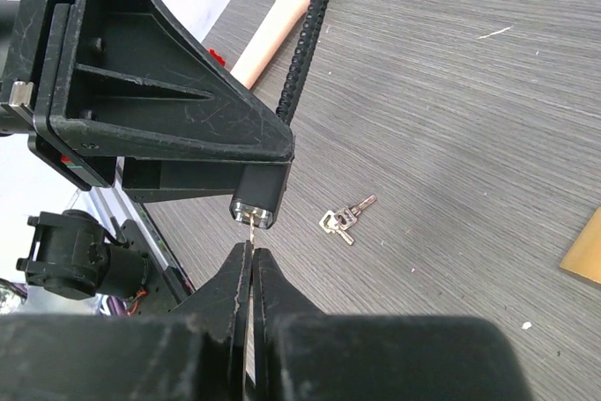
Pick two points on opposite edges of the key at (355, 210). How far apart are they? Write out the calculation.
Physical size ≈ 4.1 cm
Endpoints: (337, 223), (375, 198)
Apparent size = sqrt((375 - 337)^2 + (223 - 198)^2) = 45 px
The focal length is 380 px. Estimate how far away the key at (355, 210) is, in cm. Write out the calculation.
Distance = focal length * physical size / apparent size = 380 * 4.1 / 45 = 34.6 cm
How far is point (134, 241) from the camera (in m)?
0.533
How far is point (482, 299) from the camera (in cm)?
26.3
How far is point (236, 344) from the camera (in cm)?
6.4
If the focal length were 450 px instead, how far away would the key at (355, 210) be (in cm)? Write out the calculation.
Distance = focal length * physical size / apparent size = 450 * 4.1 / 45 = 41.0 cm
